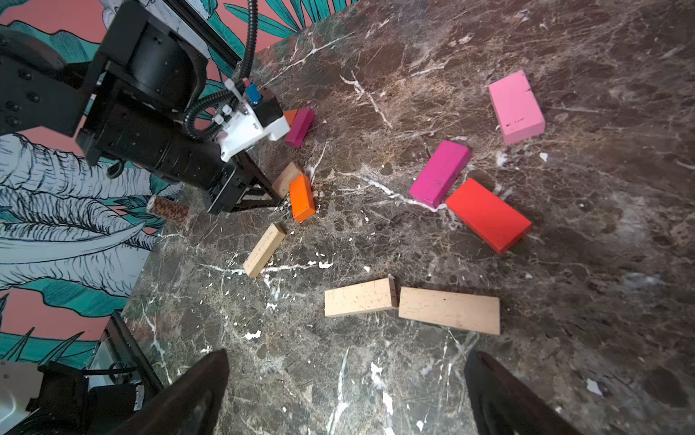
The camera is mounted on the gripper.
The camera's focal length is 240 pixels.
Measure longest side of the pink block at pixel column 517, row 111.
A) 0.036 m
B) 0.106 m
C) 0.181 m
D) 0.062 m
D
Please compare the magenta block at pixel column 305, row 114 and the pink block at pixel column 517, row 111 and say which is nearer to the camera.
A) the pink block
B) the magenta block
A
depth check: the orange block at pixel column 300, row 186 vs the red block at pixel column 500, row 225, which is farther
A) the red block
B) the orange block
B
